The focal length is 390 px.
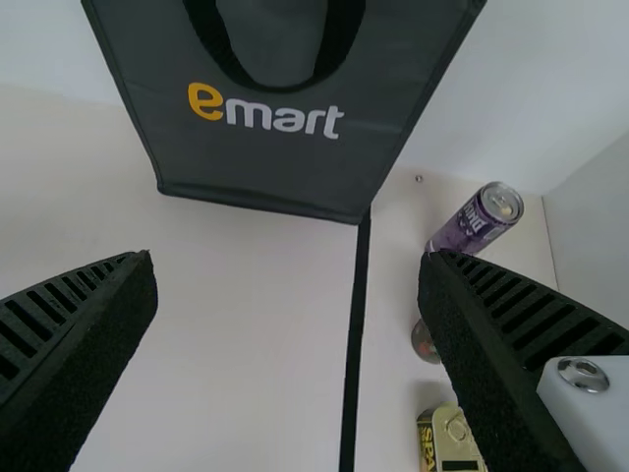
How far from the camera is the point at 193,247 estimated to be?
516 mm

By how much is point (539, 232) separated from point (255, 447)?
1.766ft

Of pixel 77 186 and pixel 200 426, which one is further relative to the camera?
pixel 77 186

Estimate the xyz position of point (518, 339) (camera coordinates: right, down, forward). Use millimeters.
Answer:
(40, 20, 75)

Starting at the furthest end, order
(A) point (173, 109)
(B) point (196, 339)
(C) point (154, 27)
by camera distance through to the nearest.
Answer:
(B) point (196, 339)
(A) point (173, 109)
(C) point (154, 27)

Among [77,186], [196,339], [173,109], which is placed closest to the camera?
[173,109]

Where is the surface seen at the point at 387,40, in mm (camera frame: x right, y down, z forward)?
(56, -150, 296)

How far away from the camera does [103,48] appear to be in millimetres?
332

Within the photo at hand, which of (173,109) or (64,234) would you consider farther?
(64,234)

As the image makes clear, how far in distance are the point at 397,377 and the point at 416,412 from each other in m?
0.046

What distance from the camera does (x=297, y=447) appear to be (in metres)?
0.430

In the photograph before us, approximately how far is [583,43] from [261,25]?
374 millimetres

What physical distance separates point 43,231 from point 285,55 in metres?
0.397

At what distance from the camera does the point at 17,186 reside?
1.678 ft

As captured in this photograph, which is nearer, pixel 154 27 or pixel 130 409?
pixel 154 27

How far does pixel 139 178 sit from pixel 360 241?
33.0cm

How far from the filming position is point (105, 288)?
0.092 m

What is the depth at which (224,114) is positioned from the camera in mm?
380

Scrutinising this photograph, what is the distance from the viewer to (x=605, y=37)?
0.421 metres

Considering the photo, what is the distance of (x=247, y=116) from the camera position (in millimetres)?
379

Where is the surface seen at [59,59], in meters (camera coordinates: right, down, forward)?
(-0.355, -0.244, 0.531)

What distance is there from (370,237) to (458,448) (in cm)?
28.6

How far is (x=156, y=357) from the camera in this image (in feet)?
1.467
